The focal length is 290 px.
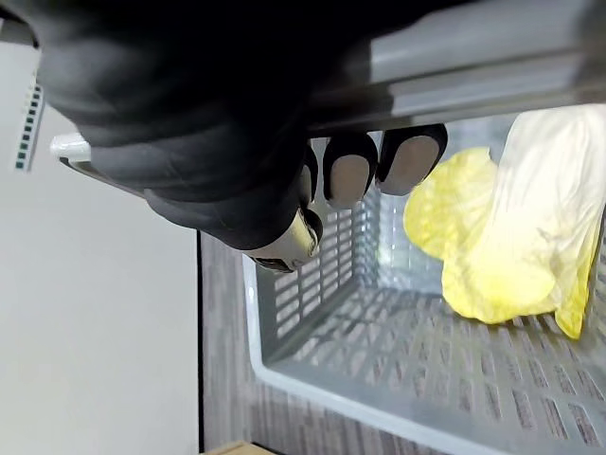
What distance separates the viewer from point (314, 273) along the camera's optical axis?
29.9 centimetres

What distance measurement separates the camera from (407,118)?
2.81 inches

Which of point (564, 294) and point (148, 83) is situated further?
point (564, 294)

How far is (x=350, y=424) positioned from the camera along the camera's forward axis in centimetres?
88.9

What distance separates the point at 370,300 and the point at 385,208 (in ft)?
0.37

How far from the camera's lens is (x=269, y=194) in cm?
7.0

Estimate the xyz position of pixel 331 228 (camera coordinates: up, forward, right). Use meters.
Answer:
(0.010, 0.311, 0.040)

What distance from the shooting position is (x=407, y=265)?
35.1 cm

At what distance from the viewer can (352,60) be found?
0.200 feet

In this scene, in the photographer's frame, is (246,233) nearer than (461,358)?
Yes

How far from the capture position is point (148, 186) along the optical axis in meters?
0.06

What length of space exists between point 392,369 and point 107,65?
266mm

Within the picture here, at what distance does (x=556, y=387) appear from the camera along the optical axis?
8.08 inches

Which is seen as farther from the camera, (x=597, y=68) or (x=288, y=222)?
(x=288, y=222)

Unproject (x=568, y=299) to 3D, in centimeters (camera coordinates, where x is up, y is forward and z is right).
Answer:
(-5.3, 24.6, 23.7)

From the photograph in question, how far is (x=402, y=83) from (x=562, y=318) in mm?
293

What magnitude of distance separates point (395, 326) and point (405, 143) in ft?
0.80
